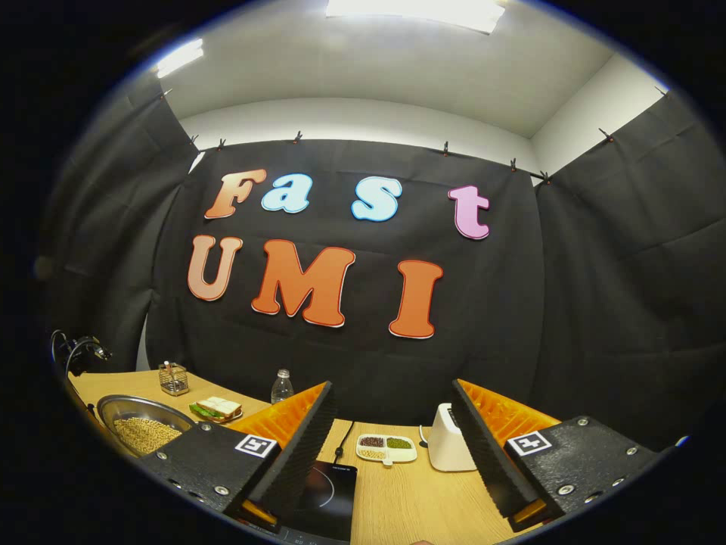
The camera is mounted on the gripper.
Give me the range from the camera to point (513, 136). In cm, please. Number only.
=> 154.4
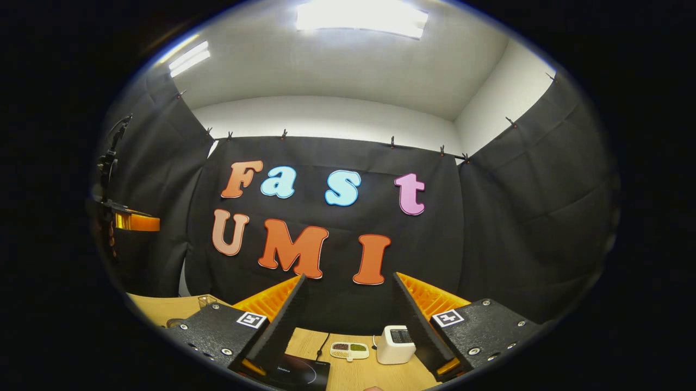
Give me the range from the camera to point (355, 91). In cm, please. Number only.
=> 164.4
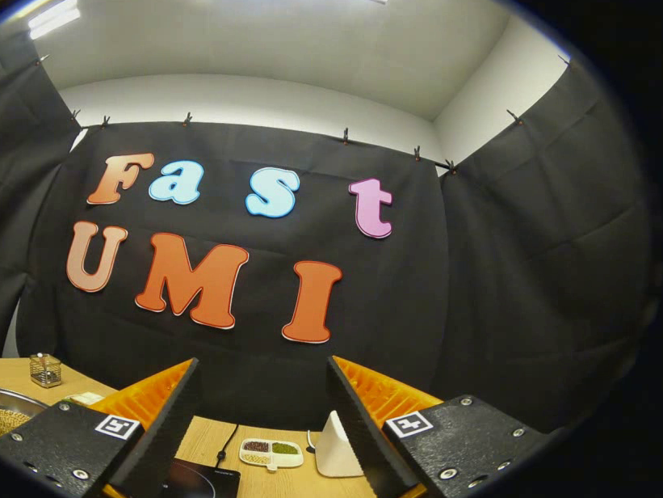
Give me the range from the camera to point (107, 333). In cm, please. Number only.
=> 56.4
